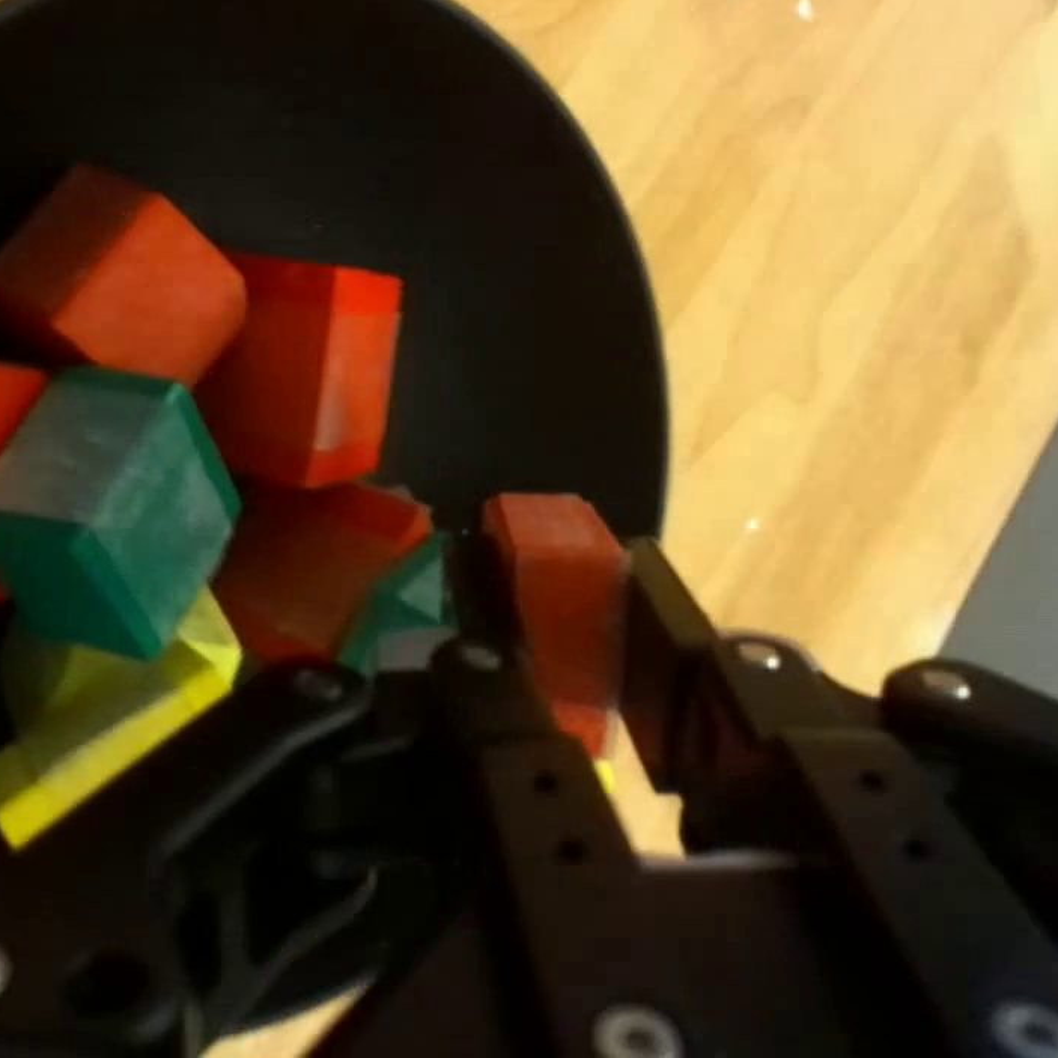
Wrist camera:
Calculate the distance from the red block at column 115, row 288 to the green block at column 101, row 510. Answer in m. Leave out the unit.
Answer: 0.041
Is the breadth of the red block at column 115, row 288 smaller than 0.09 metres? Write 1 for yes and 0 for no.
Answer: 1
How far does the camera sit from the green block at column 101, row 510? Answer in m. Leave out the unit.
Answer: 0.158
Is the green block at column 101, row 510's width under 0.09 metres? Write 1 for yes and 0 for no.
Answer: 1
